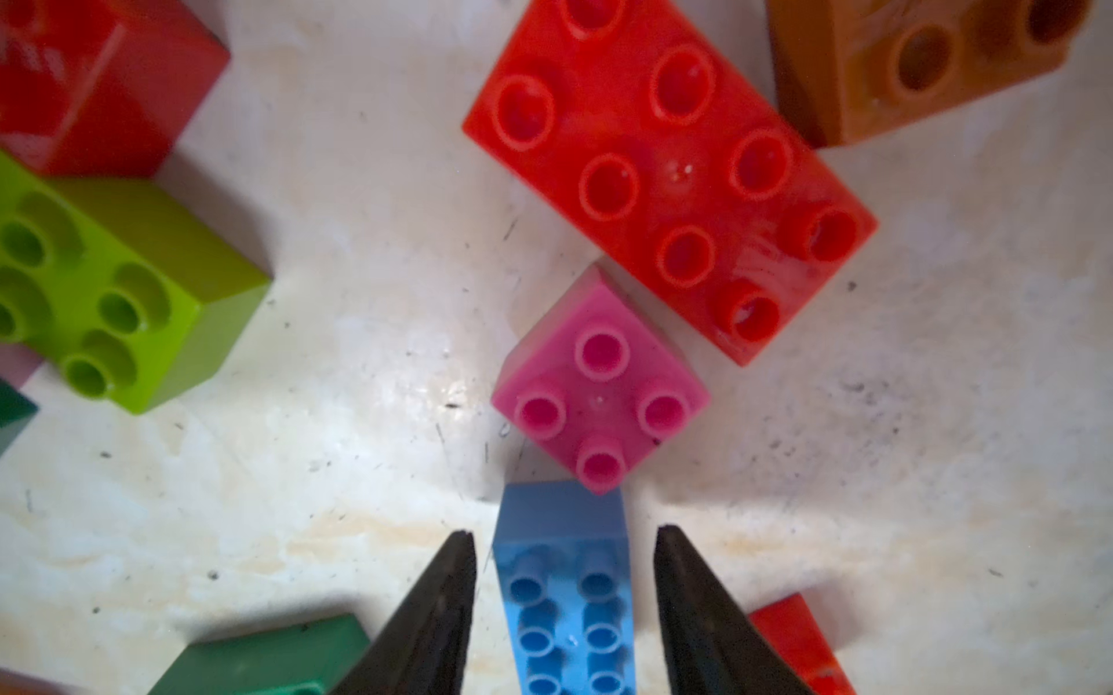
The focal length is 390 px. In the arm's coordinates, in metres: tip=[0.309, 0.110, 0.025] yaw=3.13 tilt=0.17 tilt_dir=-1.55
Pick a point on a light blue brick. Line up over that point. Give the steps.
Light blue brick: at (563, 596)
Where the gripper would land: (561, 564)
Offset right in the image: about 0.001 m
Offset up in the image: about -0.002 m
Image right, in the arm's axes = (cos(yaw), sin(yaw)) = (cos(3.13), sin(3.13)) = (-1.000, 0.012)
Image up, in the arm's axes = (-sin(yaw), cos(yaw)) = (-0.012, -1.000)
Move = offset right * image right + offset up * image up = 0.001 * (-1.000, 0.012) + (-0.002) * (-0.012, -1.000) = (-0.001, 0.002) m
Target = tip + move = (0.309, 0.110) + (-0.001, 0.002) = (0.308, 0.112) m
Length of the move = sqrt((-0.001)^2 + 0.002^2) = 0.002 m
Lined up already (within 0.02 m)? 0.002 < 0.02, so yes
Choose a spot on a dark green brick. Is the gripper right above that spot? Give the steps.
Dark green brick: at (265, 662)
Where the gripper would land: (561, 564)
Offset right in the image: about -0.088 m
Offset up in the image: about -0.044 m
Image right, in the arm's axes = (cos(yaw), sin(yaw)) = (cos(3.13), sin(3.13)) = (-1.000, 0.012)
Image up, in the arm's axes = (-sin(yaw), cos(yaw)) = (-0.012, -1.000)
Move = offset right * image right + offset up * image up = -0.088 * (-1.000, 0.012) + (-0.044) * (-0.012, -1.000) = (0.089, 0.043) m
Target = tip + move = (0.309, 0.110) + (0.089, 0.043) = (0.398, 0.153) m
Length of the move = sqrt(0.089^2 + 0.043^2) = 0.099 m
Lined up (within 0.02 m)? 0.099 >= 0.02, so no
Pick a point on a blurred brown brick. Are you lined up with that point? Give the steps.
Blurred brown brick: at (915, 66)
Where the gripper would land: (561, 564)
Offset right in the image: about 0.052 m
Offset up in the image: about 0.096 m
Image right, in the arm's axes = (cos(yaw), sin(yaw)) = (cos(3.13), sin(3.13)) = (-1.000, 0.012)
Image up, in the arm's axes = (-sin(yaw), cos(yaw)) = (-0.012, -1.000)
Move = offset right * image right + offset up * image up = 0.052 * (-1.000, 0.012) + 0.096 * (-0.012, -1.000) = (-0.053, -0.095) m
Target = tip + move = (0.309, 0.110) + (-0.053, -0.095) = (0.256, 0.015) m
Length of the move = sqrt((-0.053)^2 + (-0.095)^2) = 0.109 m
Lined up (within 0.02 m)? 0.109 >= 0.02, so no
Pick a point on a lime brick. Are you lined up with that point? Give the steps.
Lime brick: at (114, 288)
Where the gripper would land: (561, 564)
Offset right in the image: about -0.077 m
Offset up in the image: about 0.064 m
Image right, in the arm's axes = (cos(yaw), sin(yaw)) = (cos(3.13), sin(3.13)) = (-1.000, 0.012)
Image up, in the arm's axes = (-sin(yaw), cos(yaw)) = (-0.012, -1.000)
Move = offset right * image right + offset up * image up = -0.077 * (-1.000, 0.012) + 0.064 * (-0.012, -1.000) = (0.076, -0.065) m
Target = tip + move = (0.309, 0.110) + (0.076, -0.065) = (0.385, 0.045) m
Length of the move = sqrt(0.076^2 + (-0.065)^2) = 0.100 m
Lined up (within 0.02 m)? 0.100 >= 0.02, so no
